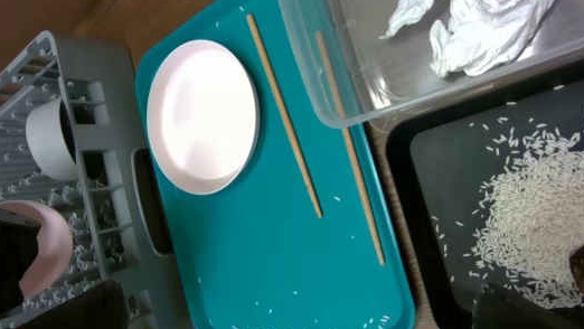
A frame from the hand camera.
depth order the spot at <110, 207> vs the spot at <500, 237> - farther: The spot at <110, 207>
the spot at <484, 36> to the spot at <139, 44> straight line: 45.8 cm
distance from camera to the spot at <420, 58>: 32.1 cm
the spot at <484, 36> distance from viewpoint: 26.8 cm
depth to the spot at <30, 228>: 28.1 cm
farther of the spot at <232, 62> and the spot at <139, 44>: The spot at <139, 44>
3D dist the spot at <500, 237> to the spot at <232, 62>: 32.8 cm
